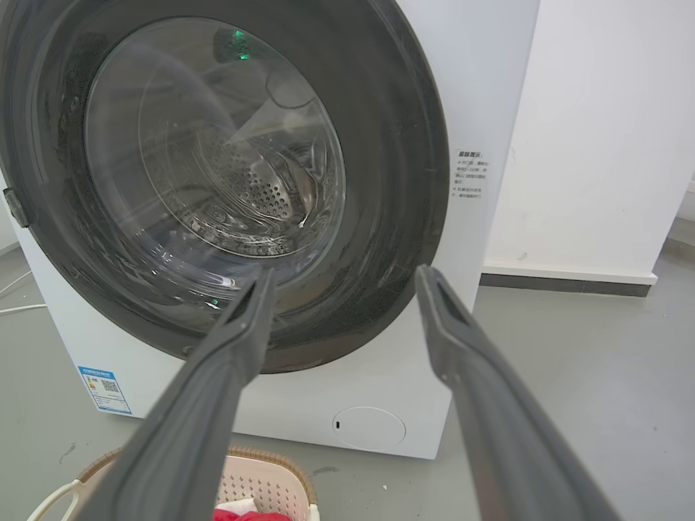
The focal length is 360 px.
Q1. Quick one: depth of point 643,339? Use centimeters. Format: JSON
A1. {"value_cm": 87.1}

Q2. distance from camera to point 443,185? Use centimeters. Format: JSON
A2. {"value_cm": 32.0}

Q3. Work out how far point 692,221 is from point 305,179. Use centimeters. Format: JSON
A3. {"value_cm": 157.4}

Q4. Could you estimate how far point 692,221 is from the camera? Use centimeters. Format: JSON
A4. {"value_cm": 129.5}

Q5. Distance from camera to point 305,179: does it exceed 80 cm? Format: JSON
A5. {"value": false}

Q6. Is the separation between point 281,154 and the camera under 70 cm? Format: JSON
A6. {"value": true}

